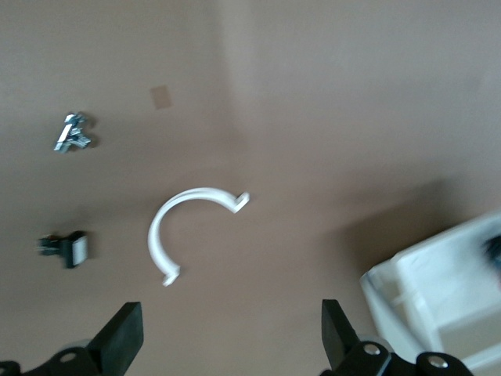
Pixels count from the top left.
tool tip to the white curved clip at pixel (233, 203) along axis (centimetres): 31.6
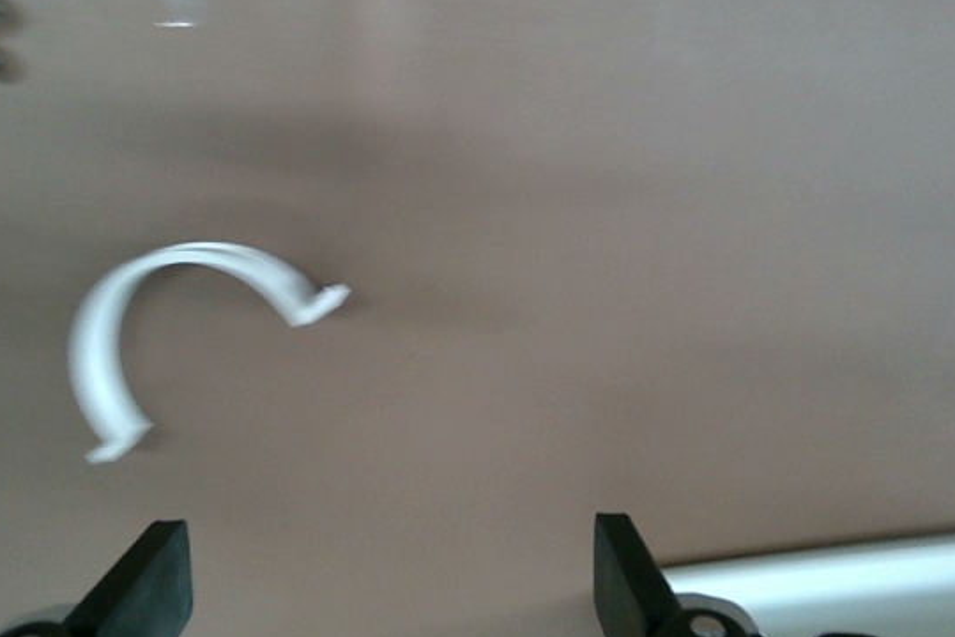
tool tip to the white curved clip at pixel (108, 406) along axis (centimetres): 27.9
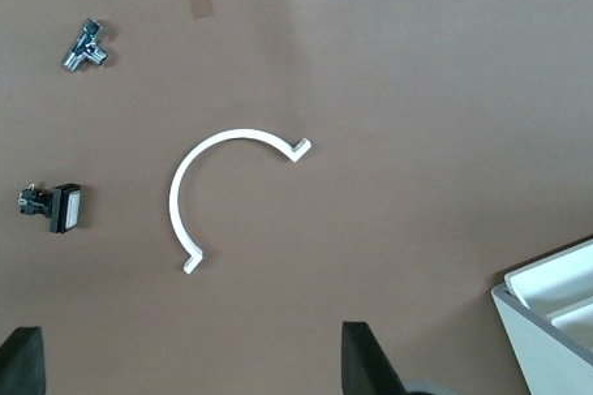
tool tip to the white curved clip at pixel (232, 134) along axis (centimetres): 40.1
